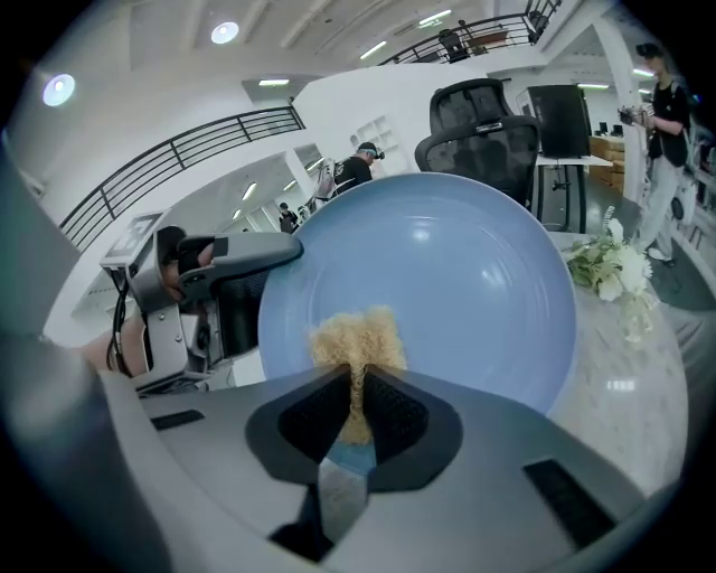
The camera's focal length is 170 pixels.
Pixel (x=354, y=332) appears at a camera distance of 11.1 cm.
Measured from the camera, the farther of the sponge @ (x=358, y=341) and pixel (x=361, y=198) is pixel (x=361, y=198).
From the look of it, pixel (x=295, y=280) is 14.9 cm from the camera.
The sponge @ (x=358, y=341) and pixel (x=239, y=151) sit about 409.7 cm from each other.
Taking depth into account, pixel (x=310, y=231) and pixel (x=235, y=243) are 7.0 cm apart.
Of the two, pixel (x=235, y=243) and pixel (x=310, y=231), the one nearest the camera is pixel (x=235, y=243).
